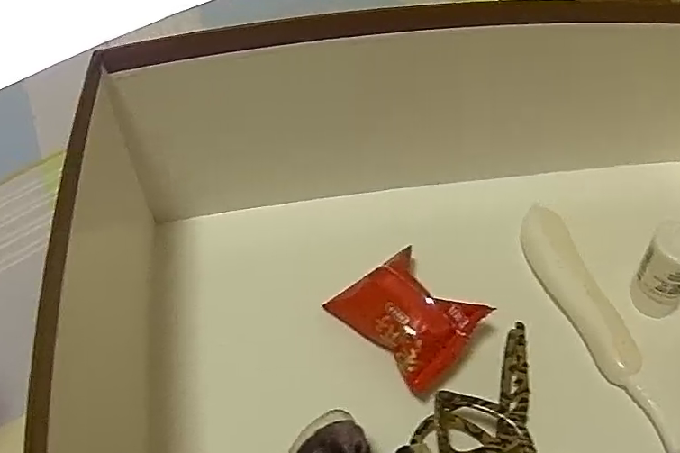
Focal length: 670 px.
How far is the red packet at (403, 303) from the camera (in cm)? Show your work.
Physical span: about 5.9 cm
Edge pixels: (370, 272), (461, 360)
Span in pixels = sqrt((461 - 370)^2 + (360 - 272)^2) = 127 px
Distance = focal length * physical span / span in pixels = 670 * 5.9 / 127 = 31.1 cm
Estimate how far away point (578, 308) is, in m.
0.314
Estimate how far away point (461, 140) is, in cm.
34.2
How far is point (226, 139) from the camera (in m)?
0.321
